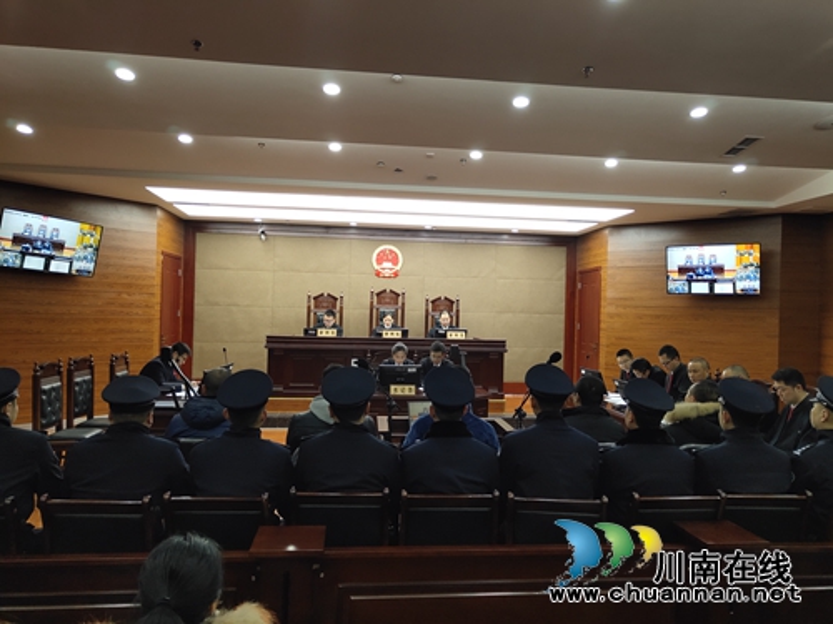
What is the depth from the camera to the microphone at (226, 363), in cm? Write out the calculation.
Edges: (226, 347), (225, 369)
Actual size parallel to the image plane ≈ 24.6 cm
Size in pixels = √((226 - 225)² + (369 - 347)²) = 22 px
Focal length ≈ 700 px
Depth = focal length × actual size / size in pixels = 700 × 24.6 / 22 = 782.7 cm
